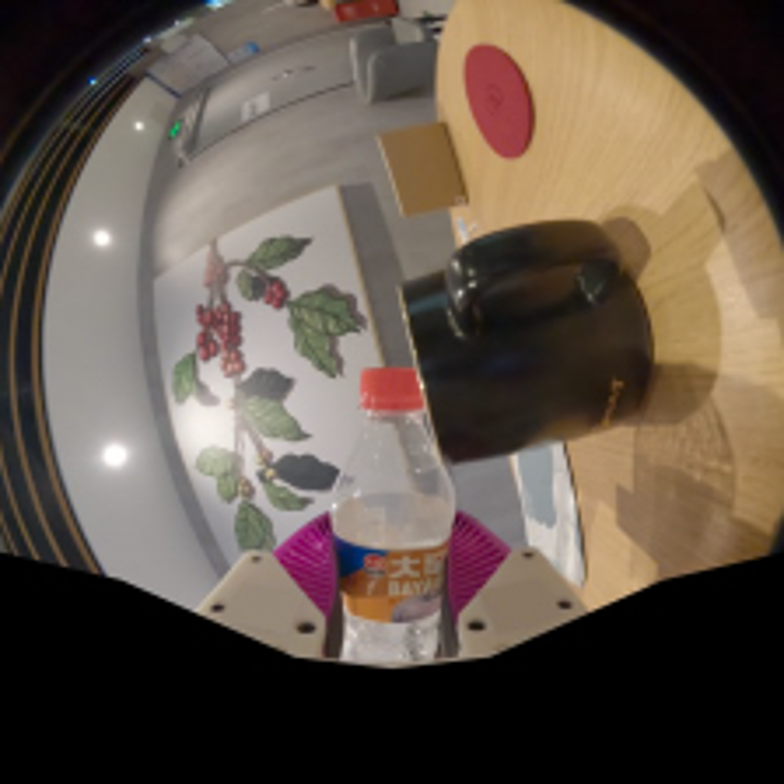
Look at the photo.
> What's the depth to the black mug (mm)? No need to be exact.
99 mm
